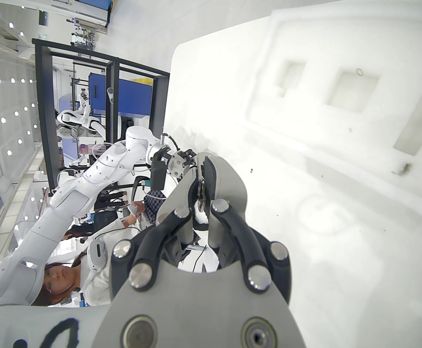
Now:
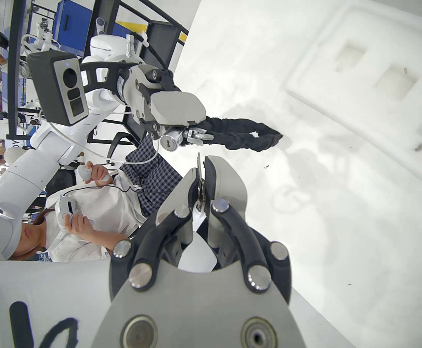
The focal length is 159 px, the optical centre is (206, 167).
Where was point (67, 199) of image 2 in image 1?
[97, 242]
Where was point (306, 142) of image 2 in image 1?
[274, 174]
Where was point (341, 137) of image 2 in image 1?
[308, 165]
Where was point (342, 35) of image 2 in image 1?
[277, 57]
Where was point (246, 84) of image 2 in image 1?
[213, 123]
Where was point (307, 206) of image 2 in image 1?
[290, 248]
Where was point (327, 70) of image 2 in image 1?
[271, 98]
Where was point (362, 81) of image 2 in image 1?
[308, 101]
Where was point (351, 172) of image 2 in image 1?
[329, 206]
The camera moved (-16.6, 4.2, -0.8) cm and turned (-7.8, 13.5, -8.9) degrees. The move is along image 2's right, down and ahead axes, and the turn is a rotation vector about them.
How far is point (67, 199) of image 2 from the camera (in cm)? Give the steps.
In image 1: (97, 242)
Lens distortion: too large to triangulate
Depth by eye ≈ 68.4 cm
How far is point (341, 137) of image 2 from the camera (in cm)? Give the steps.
In image 1: (308, 165)
Lens distortion: too large to triangulate
Depth by eye ≈ 30.7 cm
